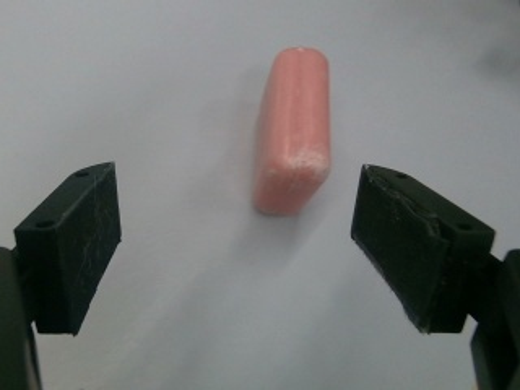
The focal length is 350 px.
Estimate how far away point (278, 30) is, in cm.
25.6
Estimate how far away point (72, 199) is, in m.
0.08
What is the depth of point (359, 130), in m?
0.23
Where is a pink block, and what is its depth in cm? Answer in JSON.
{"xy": [293, 132], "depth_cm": 15.9}
